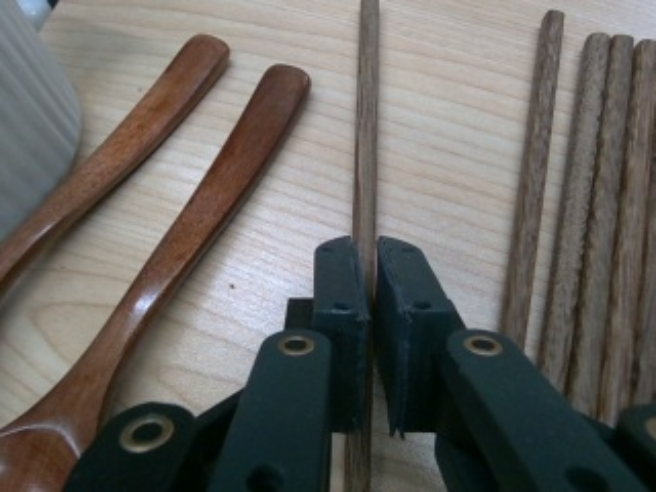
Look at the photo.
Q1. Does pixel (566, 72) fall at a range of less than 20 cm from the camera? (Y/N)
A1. Y

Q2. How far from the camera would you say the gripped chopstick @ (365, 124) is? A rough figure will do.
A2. 14 cm

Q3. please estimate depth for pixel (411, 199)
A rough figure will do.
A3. 13 cm

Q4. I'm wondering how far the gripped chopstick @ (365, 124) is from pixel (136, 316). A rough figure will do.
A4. 9 cm

